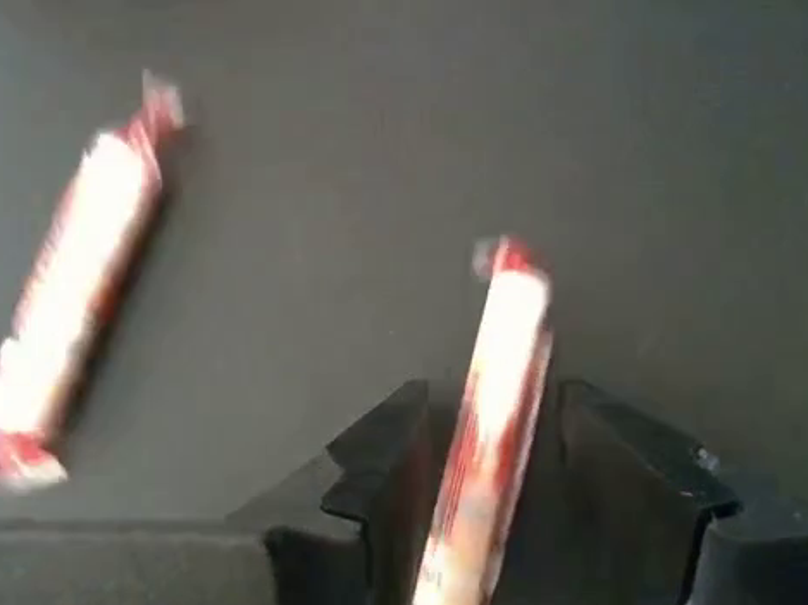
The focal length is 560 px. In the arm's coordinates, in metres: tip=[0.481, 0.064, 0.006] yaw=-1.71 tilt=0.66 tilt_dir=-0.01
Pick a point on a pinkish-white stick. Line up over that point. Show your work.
Pinkish-white stick: at (483, 428)
Where the gripper would land: (500, 413)
Error right in the image ≈ -0.004 m
Error up in the image ≈ -0.004 m
Image right, in the arm's axes = (cos(yaw), sin(yaw)) = (cos(-1.71), sin(-1.71)) = (-0.139, -0.990)
Image up, in the arm's axes = (-sin(yaw), cos(yaw)) = (0.990, -0.139)
Move = error right × image right + error up × image up = -0.004 × (-0.139, -0.990) + (-0.004) × (0.990, -0.139) = (-0.003, 0.005) m
New position = tip + move = (0.481, 0.064) + (-0.003, 0.005) = (0.478, 0.069) m
Distance to move = √((-0.003)² + 0.005²) = 0.006 m
Lined up to begin with (within 0.02 m)? 0.006 < 0.02, so yes
